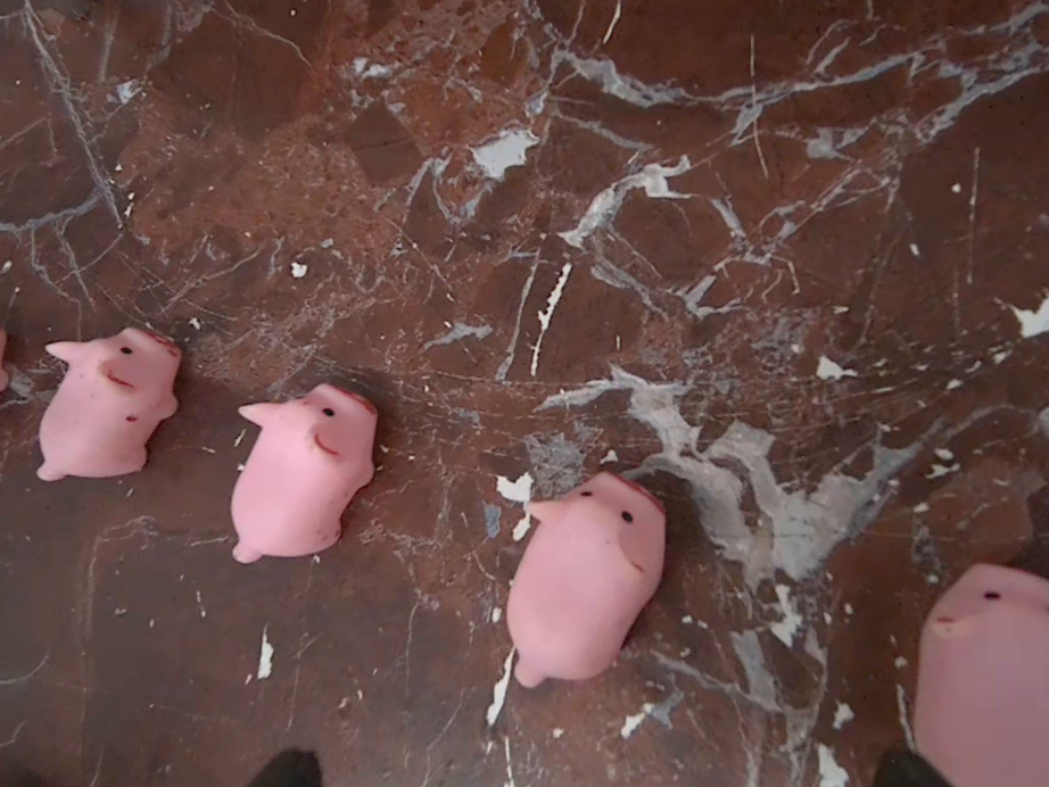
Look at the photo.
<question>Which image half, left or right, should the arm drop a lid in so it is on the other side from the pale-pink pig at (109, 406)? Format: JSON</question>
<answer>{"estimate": "right"}</answer>
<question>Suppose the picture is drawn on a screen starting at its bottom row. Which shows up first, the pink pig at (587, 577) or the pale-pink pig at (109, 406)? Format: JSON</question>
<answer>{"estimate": "the pink pig"}</answer>
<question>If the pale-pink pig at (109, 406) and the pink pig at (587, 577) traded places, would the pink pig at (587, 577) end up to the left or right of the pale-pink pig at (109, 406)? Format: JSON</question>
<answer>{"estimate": "left"}</answer>
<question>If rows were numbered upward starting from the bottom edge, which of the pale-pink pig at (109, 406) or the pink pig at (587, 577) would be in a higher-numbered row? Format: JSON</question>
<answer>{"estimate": "the pale-pink pig"}</answer>
